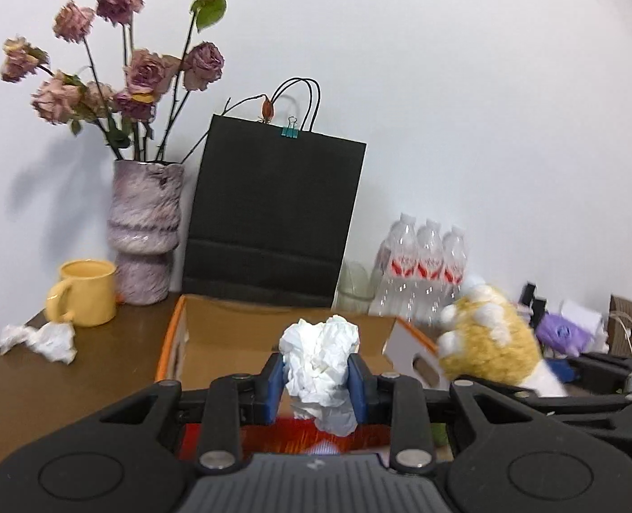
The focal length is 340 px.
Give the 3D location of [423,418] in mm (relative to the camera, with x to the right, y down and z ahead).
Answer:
(27, 40, 74)

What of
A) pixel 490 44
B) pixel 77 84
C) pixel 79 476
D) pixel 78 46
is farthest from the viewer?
pixel 490 44

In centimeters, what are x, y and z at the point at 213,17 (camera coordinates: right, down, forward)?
(-12.0, -28.4, 30.8)

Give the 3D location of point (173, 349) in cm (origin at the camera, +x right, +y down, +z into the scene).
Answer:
(-14.4, 9.2, 30.7)

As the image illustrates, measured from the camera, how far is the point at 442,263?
666 mm

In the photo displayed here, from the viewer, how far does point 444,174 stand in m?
0.671

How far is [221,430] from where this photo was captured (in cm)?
6.7

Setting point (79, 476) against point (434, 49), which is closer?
point (79, 476)

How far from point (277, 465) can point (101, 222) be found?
0.679 meters

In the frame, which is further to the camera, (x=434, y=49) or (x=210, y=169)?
(x=434, y=49)

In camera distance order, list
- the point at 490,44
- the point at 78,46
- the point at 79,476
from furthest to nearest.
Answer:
the point at 490,44 → the point at 78,46 → the point at 79,476

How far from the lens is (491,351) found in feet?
0.511

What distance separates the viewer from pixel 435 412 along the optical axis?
3.51 inches

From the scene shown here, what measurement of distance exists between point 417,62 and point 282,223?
451mm

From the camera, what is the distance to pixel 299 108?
59.2 cm

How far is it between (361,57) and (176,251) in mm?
526

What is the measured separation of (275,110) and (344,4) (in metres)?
0.281

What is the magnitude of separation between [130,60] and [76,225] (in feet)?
1.276

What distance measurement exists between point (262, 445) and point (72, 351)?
0.916 feet

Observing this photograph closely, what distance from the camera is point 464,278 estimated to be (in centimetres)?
70.5

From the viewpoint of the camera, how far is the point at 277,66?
0.563m

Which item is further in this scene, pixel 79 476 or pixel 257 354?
pixel 257 354

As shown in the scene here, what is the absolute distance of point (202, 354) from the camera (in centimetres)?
41.8
